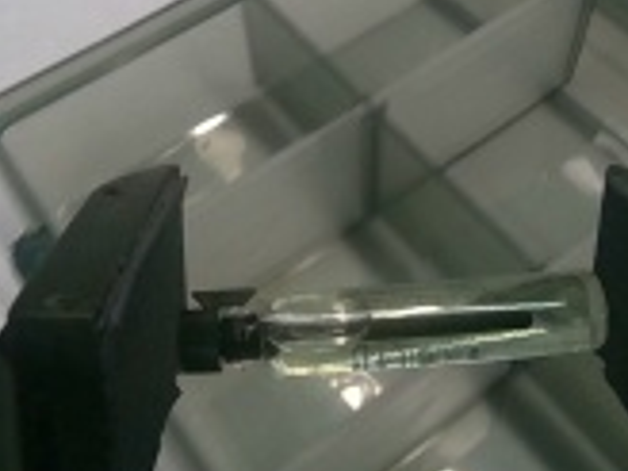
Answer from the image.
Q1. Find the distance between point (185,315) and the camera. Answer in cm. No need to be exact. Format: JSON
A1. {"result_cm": 9}

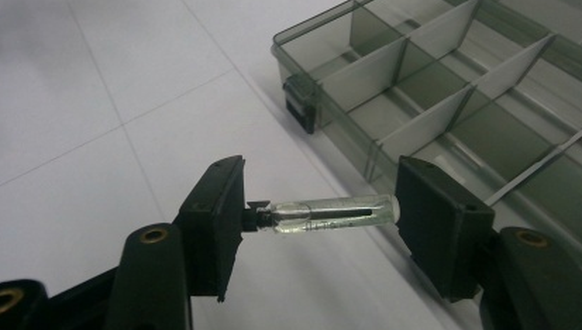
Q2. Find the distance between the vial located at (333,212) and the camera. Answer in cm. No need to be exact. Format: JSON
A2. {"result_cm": 9}

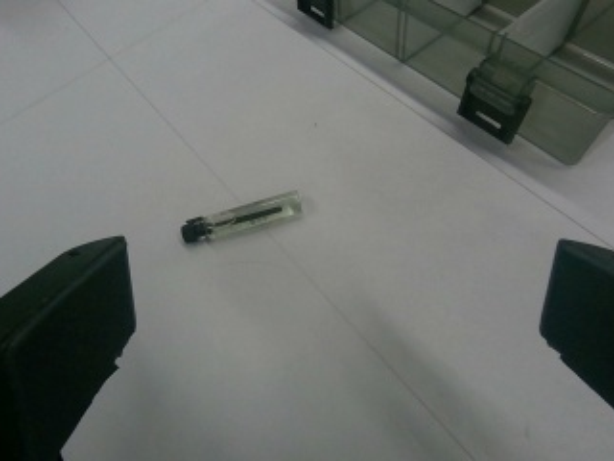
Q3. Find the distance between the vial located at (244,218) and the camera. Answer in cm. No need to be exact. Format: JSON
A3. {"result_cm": 18}

